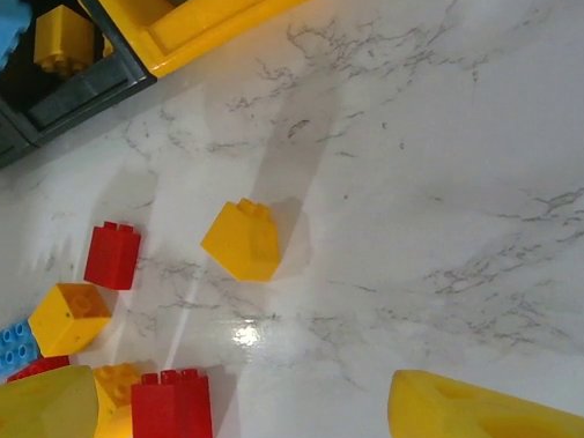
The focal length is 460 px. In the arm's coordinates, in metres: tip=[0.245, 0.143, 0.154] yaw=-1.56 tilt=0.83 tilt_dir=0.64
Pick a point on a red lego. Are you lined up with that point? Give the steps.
Red lego: pixel (172, 415)
Where the gripper would land if it went straight down: (409, 349)
Error right in the image: about -0.113 m
Error up in the image: about -0.036 m
Image right, in the arm's axes = (cos(yaw), sin(yaw)) = (cos(-1.56), sin(-1.56)) = (0.011, -1.000)
Image up, in the arm's axes = (-sin(yaw), cos(yaw)) = (1.000, 0.011)
Move = error right * image right + error up * image up = -0.113 * (0.011, -1.000) + (-0.036) * (1.000, 0.011) = (-0.037, 0.113) m
Target = tip + move = (0.245, 0.143) + (-0.037, 0.113) = (0.208, 0.256) m
Distance to move = sqrt((-0.037)^2 + 0.113^2) = 0.119 m
Lined up (within 0.02 m)? 0.119 >= 0.02, so no
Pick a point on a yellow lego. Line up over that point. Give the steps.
Yellow lego: pixel (72, 316)
Where the gripper would land if it went straight down: (409, 349)
Error right in the image: about -0.198 m
Error up in the image: about 0.014 m
Image right, in the arm's axes = (cos(yaw), sin(yaw)) = (cos(-1.56), sin(-1.56)) = (0.011, -1.000)
Image up, in the arm's axes = (-sin(yaw), cos(yaw)) = (1.000, 0.011)
Move = error right * image right + error up * image up = -0.198 * (0.011, -1.000) + 0.014 * (1.000, 0.011) = (0.012, 0.198) m
Target = tip + move = (0.245, 0.143) + (0.012, 0.198) = (0.257, 0.341) m
Distance to move = sqrt(0.012^2 + 0.198^2) = 0.198 m
Lined up already (within 0.02 m)? 0.198 >= 0.02, so no
